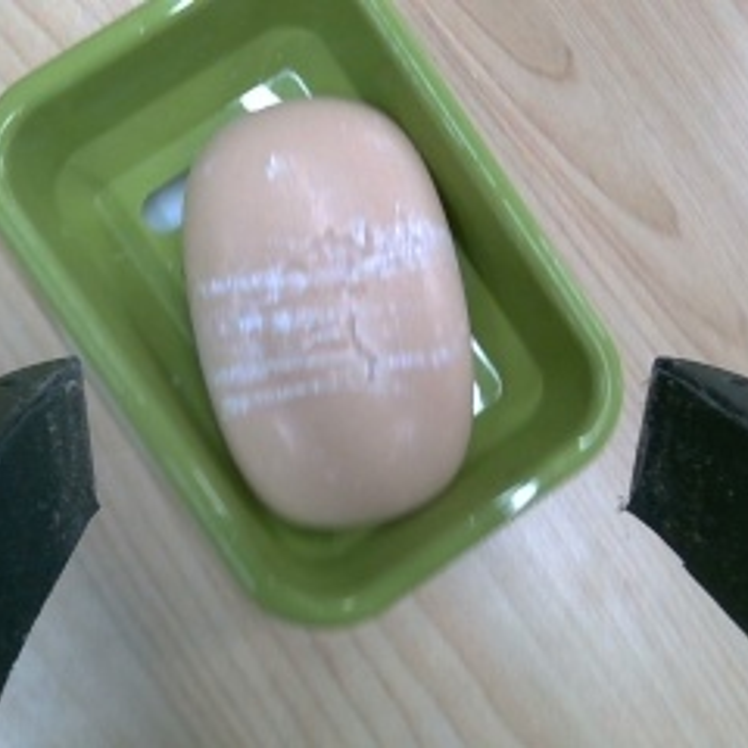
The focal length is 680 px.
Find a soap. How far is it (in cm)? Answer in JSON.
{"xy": [328, 319], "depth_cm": 12.8}
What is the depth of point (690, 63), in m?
0.177
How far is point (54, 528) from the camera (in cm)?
8.7
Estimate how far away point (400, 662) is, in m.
0.169
